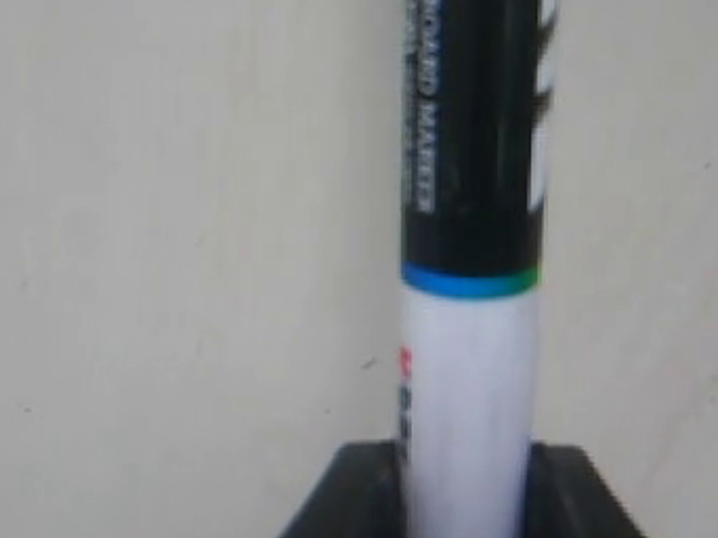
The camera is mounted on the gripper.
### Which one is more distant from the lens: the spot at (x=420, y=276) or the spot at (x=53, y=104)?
spot at (x=53, y=104)

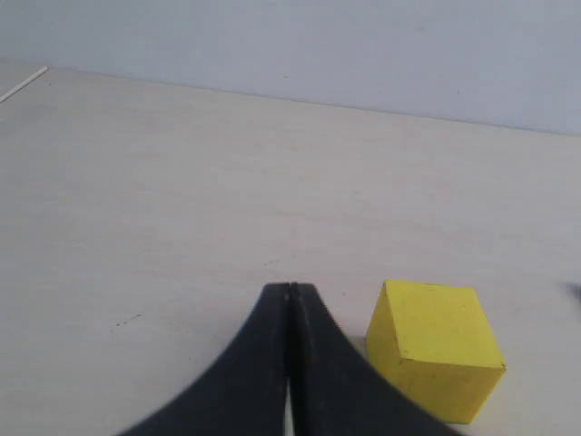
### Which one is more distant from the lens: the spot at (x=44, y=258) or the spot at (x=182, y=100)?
spot at (x=182, y=100)

